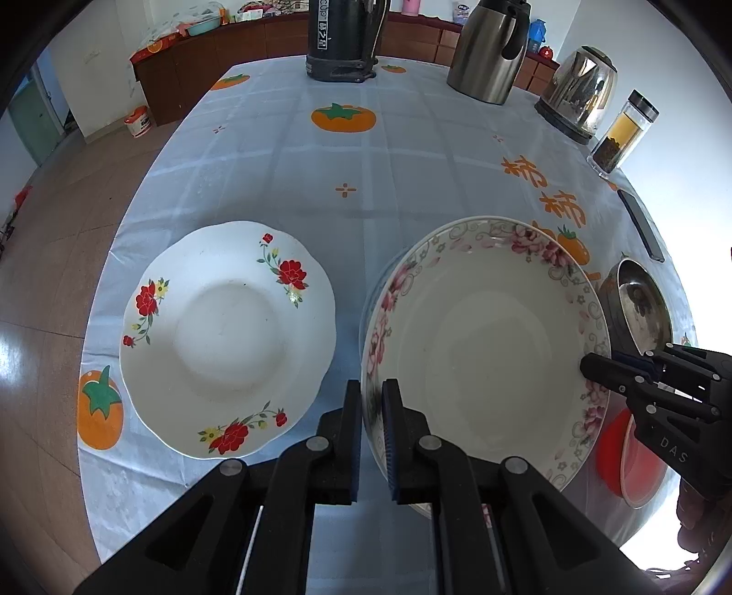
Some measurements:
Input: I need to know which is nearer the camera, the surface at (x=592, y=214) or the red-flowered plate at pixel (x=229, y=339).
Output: the red-flowered plate at pixel (x=229, y=339)
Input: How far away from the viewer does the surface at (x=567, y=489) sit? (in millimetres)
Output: about 173 millimetres
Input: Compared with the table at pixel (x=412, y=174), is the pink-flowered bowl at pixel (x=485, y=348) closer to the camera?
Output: yes
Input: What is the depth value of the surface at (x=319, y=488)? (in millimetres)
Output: about 64 millimetres
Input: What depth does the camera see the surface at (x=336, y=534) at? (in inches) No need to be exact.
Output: about 6 inches
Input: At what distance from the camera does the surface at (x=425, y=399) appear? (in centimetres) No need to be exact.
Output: about 15 centimetres
